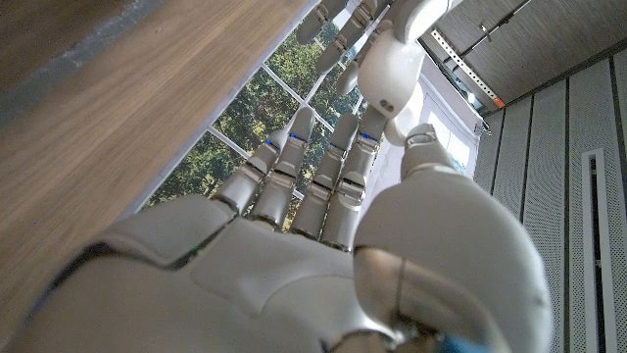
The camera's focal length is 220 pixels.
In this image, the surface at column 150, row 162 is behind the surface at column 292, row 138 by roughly 20cm.
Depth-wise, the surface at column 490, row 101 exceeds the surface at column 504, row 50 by 30cm.
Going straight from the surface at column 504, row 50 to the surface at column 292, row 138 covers 220cm.
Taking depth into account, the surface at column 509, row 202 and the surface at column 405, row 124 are 182cm apart.
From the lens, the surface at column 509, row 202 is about 147cm away.
